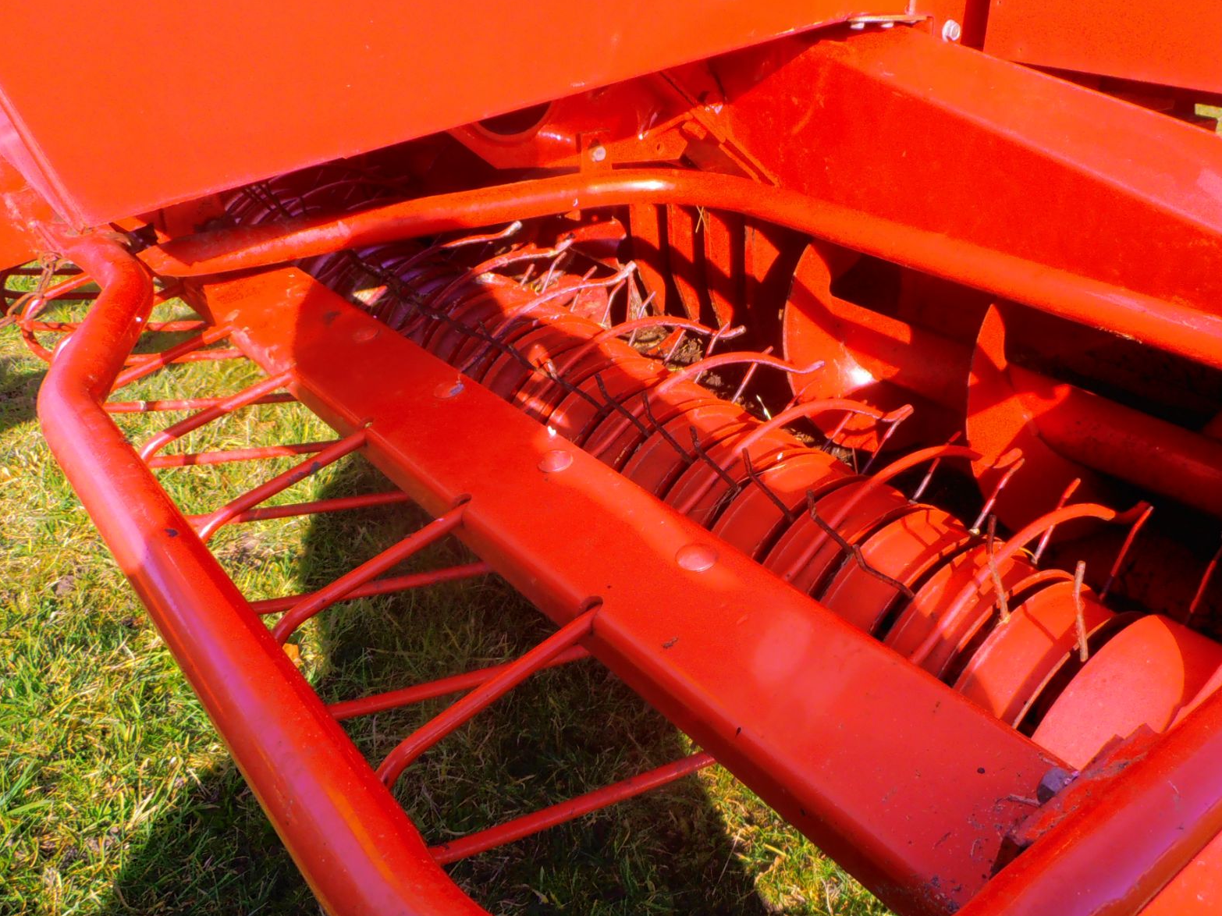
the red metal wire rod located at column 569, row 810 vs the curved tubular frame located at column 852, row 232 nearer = red metal wire rod
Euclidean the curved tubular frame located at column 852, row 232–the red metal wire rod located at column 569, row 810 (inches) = 30
